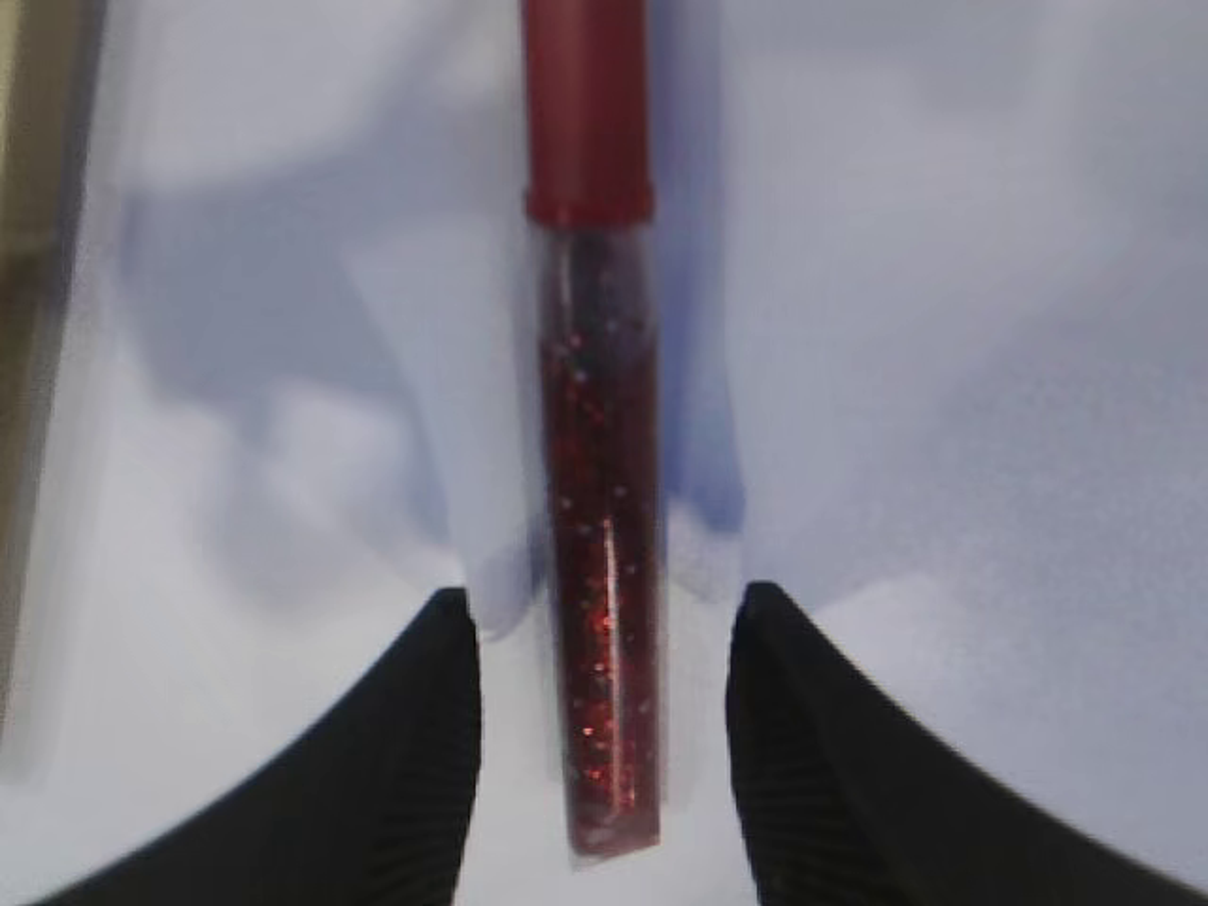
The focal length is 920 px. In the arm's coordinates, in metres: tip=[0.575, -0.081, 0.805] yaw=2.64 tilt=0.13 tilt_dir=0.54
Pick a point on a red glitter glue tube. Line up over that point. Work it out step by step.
Red glitter glue tube: pixel (599, 474)
Going straight down, the gripper lands at: (599, 612)
Gap right in the image ≈ 0.000 m
Gap up in the image ≈ 0.024 m
Image right, in the arm's axes = (cos(yaw), sin(yaw)) = (cos(2.64), sin(2.64)) = (-0.877, 0.481)
Image up, in the arm's axes = (-sin(yaw), cos(yaw)) = (-0.481, -0.877)
Move = gap right * image right + gap up * image up = 0.000 * (-0.877, 0.481) + 0.024 * (-0.481, -0.877) = (-0.012, -0.021) m
Goal = tip + move = (0.575, -0.081) + (-0.012, -0.021) = (0.563, -0.102) m
Distance to move = sqrt((-0.012)^2 + (-0.021)^2) = 0.024 m
Lined up before the move (within 0.02 m)? 0.024 >= 0.02, so no
